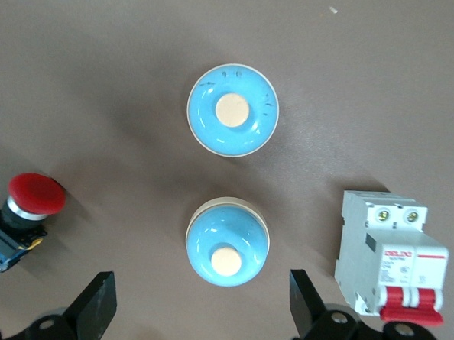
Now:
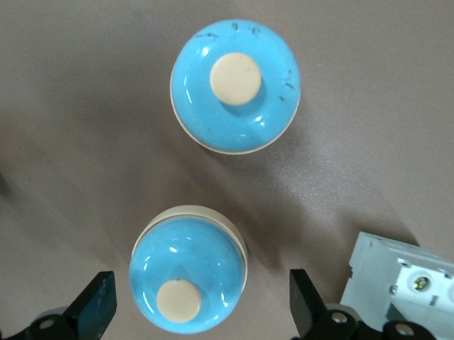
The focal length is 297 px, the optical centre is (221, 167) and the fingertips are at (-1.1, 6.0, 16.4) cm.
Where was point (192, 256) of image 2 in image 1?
[228, 231]
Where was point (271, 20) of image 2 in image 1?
[247, 55]
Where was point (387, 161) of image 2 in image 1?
[353, 136]
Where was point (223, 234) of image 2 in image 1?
[246, 212]
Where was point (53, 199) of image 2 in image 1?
[120, 214]
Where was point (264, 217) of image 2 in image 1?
[272, 194]
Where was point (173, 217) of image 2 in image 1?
[208, 208]
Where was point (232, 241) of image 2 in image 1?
[253, 215]
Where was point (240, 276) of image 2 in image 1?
[264, 239]
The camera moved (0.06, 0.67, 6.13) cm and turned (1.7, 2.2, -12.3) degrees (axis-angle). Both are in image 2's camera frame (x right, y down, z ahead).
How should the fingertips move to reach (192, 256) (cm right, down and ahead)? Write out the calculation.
Match in image 1: (228, 231)
Lens distortion: small
Without the rotation = (228, 231) rotated by (-1.7, -2.2, 12.3) degrees = (202, 239)
Parallax in y = 239 - 256 = -17 px
Pixels from centre = 239 - 167 = 72 px
Depth = (focal length * move down - pixels from centre * move ahead) / parallax = (297 * 0.67 - 72 * 6.13) / (-17) = (198.99 - 441.36) / (-17) = -242.37 / (-17) = 14.3 cm
Right of the camera = (x - centre x) * depth / focal length = (192 - 221) * 14.3 / 297 = -1.4 cm
Down from the camera = (y - centre y) * depth / focal length = (256 - 167) * 14.3 / 297 = 4.3 cm
Offset = (right, down, depth) - fingertips = (-1.4, 4.3, 14.3) - (-1.1, 6.0, 16.4) = (-0.3, -1.7, -2.1) cm
Between the fingers? no
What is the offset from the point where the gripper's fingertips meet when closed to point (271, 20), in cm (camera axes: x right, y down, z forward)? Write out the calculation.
Match in image 1: (247, 55)
Lens distortion: small
Without the rotation = (247, 55) rotated by (-1.7, -2.2, 12.3) degrees = (257, 72)
Parallax in y = 72 - 20 = 52 px
Pixels from centre = 72 - 167 = -95 px
Depth = (focal length * move down - pixels from centre * move ahead) / parallax = (297 * 0.67 - (-95) * 6.13) / 52 = (198.99 - (-582.35)) / 52 = 781.34 / 52 = 15.0 cm
Right of the camera = (x - centre x) * depth / focal length = (271 - 221) * 15.0 / 297 = 2.5 cm
Down from the camera = (y - centre y) * depth / focal length = (20 - 167) * 15.0 / 297 = -7.4 cm
Offset = (right, down, depth) - fingertips = (2.5, -7.4, 15.0) - (-1.1, 6.0, 16.4) = (3.6, -13.4, -1.4) cm
Between the fingers? no
